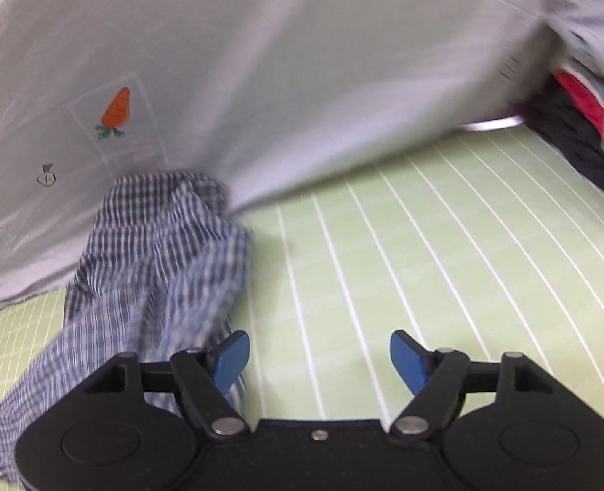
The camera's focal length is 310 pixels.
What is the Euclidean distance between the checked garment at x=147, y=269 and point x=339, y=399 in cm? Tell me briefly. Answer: They're about 22.0cm apart.
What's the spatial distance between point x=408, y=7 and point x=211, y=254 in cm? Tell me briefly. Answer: Straight line: 27.5cm.
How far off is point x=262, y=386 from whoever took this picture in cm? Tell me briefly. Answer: It's roughly 19.8cm from the lens.
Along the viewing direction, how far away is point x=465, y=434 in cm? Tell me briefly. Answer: It's 4.6cm away.
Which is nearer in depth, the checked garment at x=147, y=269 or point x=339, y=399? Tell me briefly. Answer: Pretty sure it's point x=339, y=399.
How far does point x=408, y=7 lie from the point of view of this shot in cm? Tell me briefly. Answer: Point x=408, y=7 sits about 19.9cm away.
